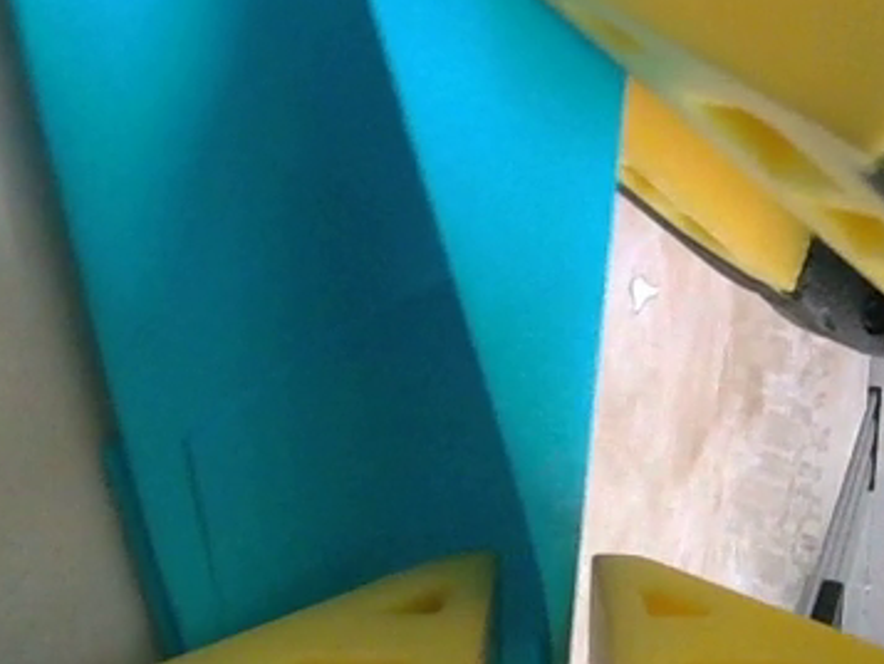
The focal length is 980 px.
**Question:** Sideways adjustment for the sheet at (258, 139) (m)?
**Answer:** 0.02 left

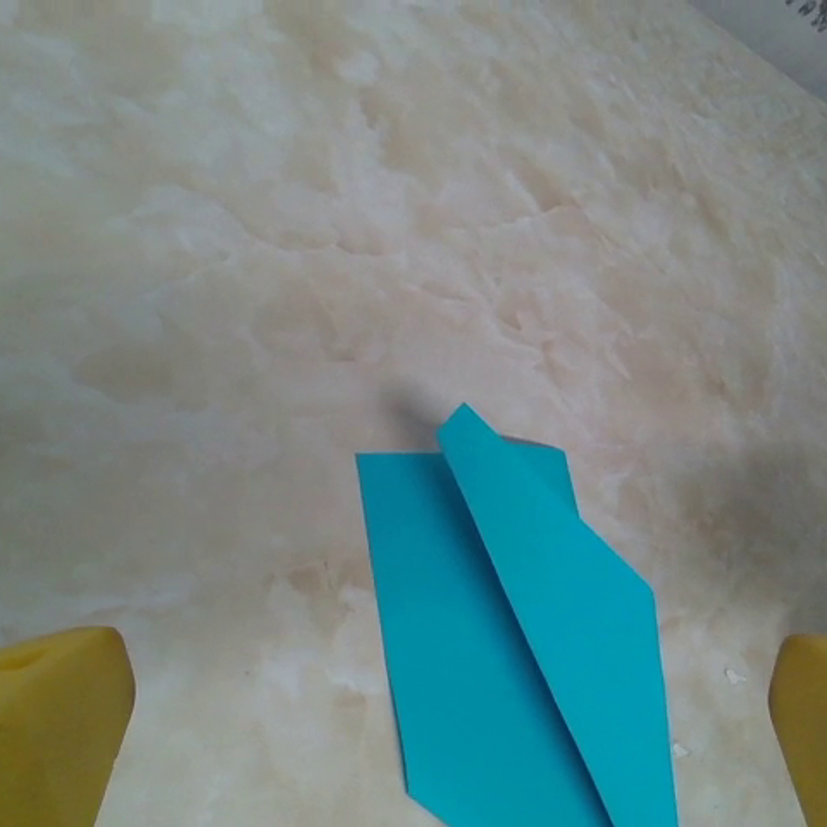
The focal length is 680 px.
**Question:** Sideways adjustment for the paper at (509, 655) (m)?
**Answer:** 0.02 right

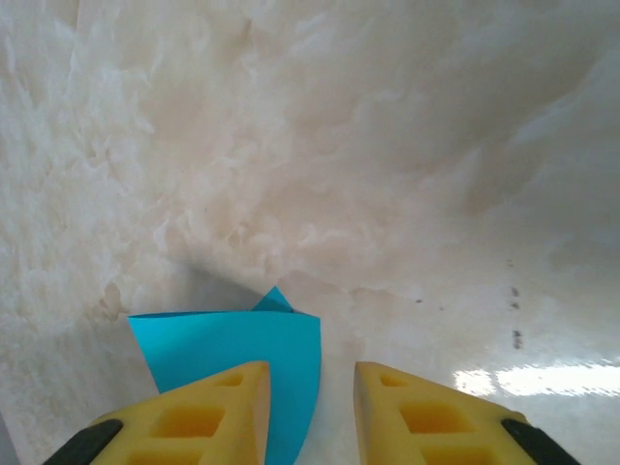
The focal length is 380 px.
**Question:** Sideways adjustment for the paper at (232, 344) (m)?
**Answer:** 0.04 left

